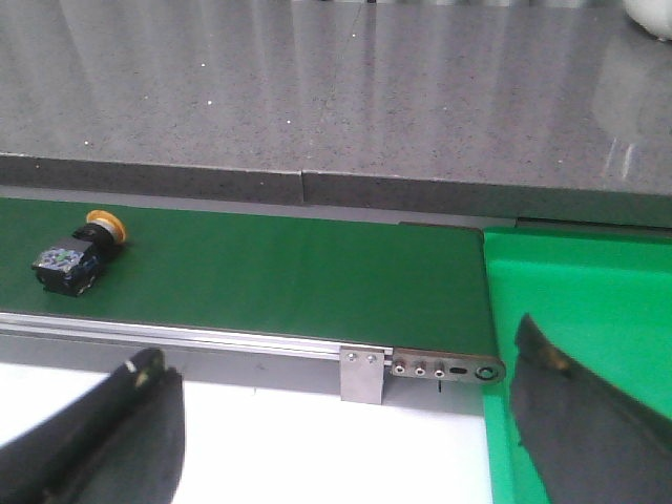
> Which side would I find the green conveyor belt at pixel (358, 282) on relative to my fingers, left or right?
right
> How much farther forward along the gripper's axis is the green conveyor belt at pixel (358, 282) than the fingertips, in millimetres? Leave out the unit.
295
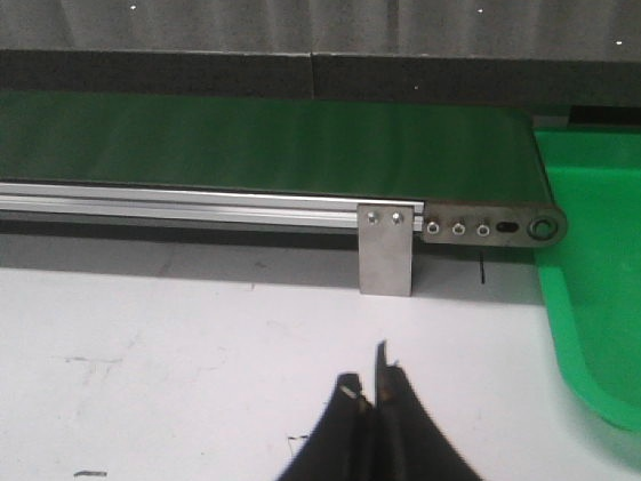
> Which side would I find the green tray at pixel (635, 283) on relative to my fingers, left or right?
right
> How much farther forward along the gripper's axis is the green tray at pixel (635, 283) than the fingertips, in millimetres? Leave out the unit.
248
